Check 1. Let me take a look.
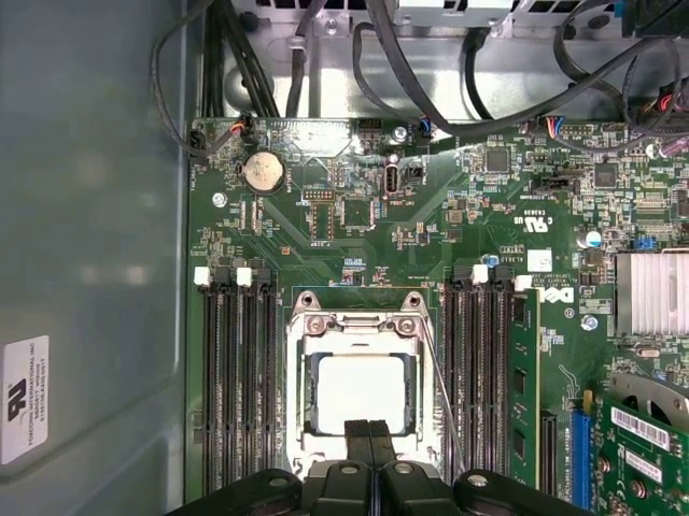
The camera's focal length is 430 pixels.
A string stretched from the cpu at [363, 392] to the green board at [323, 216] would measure 92 millimetres.
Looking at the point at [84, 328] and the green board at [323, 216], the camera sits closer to the point at [84, 328].
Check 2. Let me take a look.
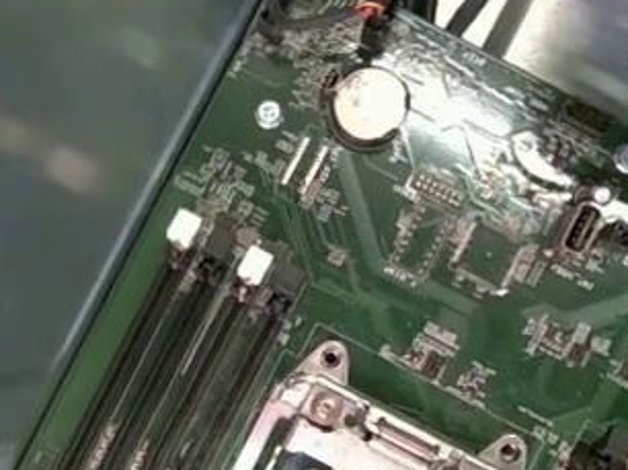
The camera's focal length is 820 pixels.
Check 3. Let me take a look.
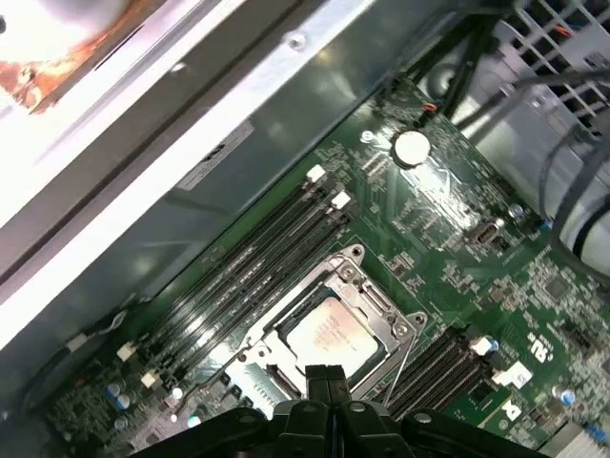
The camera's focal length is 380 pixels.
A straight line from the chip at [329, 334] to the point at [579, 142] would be 199 millimetres long.
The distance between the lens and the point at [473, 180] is 229 millimetres.
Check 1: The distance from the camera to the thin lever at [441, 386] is 217 millimetres.
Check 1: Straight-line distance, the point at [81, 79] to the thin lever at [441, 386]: 199 millimetres.
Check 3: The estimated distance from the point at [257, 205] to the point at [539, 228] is 164 millimetres.
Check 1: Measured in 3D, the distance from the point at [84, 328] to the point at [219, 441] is 108 millimetres.
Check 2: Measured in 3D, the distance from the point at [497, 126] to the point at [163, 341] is 110 millimetres.
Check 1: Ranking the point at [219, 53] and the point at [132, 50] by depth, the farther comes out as the point at [219, 53].
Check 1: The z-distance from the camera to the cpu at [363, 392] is 213 millimetres.
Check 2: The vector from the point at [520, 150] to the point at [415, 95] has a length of 33 millimetres.
